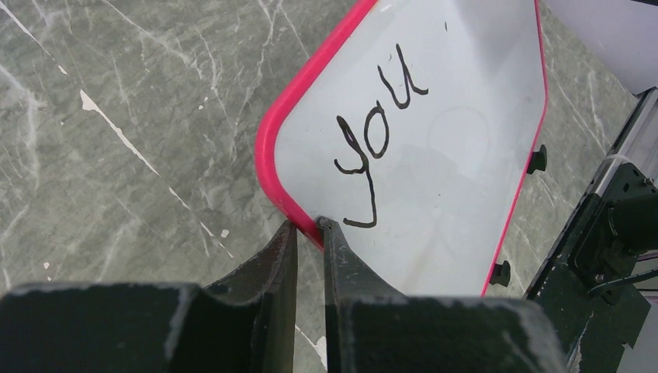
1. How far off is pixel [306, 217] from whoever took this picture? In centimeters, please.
13.9cm.
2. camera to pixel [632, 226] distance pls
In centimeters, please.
38.2cm.
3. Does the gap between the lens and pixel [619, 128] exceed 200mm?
Yes.
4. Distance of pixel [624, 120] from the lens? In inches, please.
19.4in.
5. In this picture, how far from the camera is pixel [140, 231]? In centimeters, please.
26.9cm.
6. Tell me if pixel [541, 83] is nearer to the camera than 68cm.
Yes.
